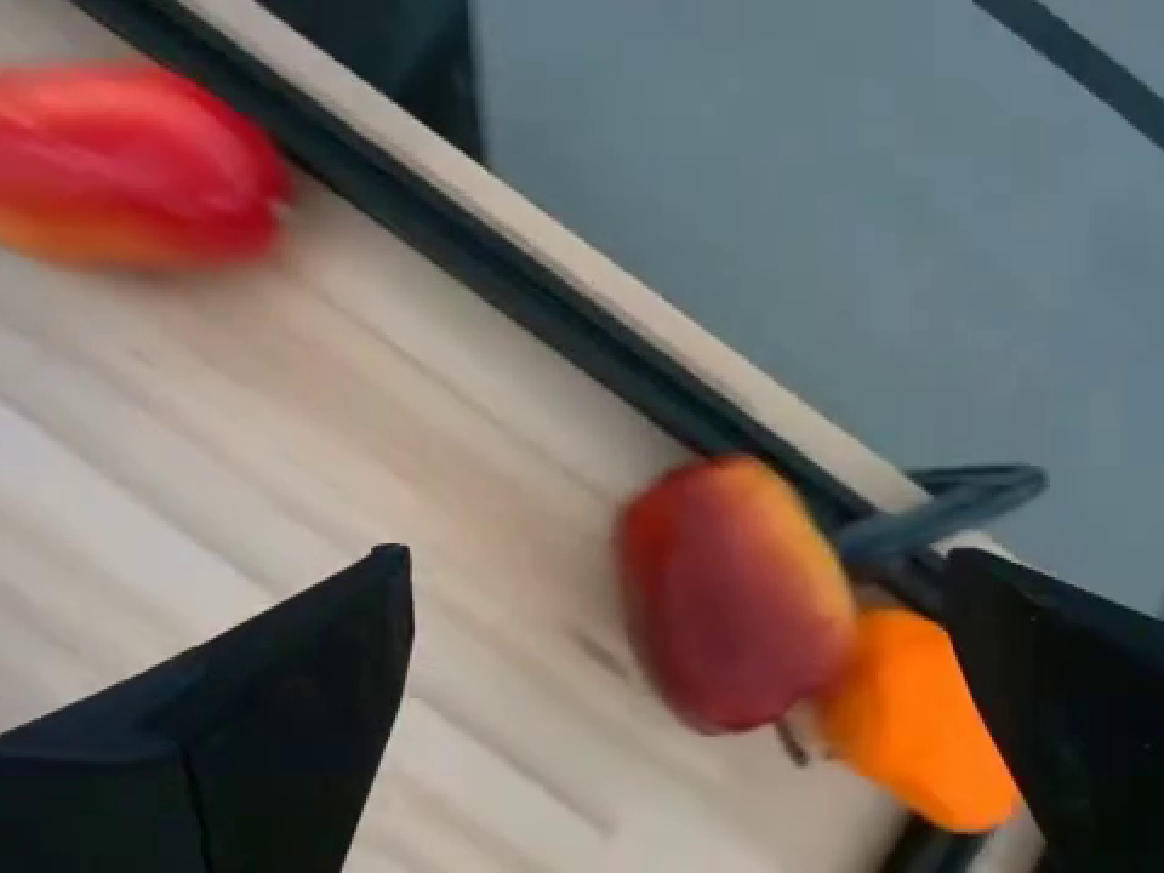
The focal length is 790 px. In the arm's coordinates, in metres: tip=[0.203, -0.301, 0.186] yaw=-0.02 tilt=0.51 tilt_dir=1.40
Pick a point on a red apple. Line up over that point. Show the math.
Red apple: pixel (733, 595)
Spot straight below the gripper: (601, 560)
Error right in the image: about 0.035 m
Error up in the image: about -0.009 m
Image right, in the arm's axes = (cos(yaw), sin(yaw)) = (cos(-0.02), sin(-0.02)) = (1.000, -0.020)
Image up, in the arm's axes = (-sin(yaw), cos(yaw)) = (0.020, 1.000)
Move = error right * image right + error up * image up = 0.035 * (1.000, -0.020) + (-0.009) * (0.020, 1.000) = (0.035, -0.010) m
New position = tip + move = (0.203, -0.301) + (0.035, -0.010) = (0.238, -0.311) m
Length of the move = sqrt(0.035^2 + (-0.010)^2) = 0.036 m
Lined up before the move (within 0.02 m)? 0.036 >= 0.02, so no
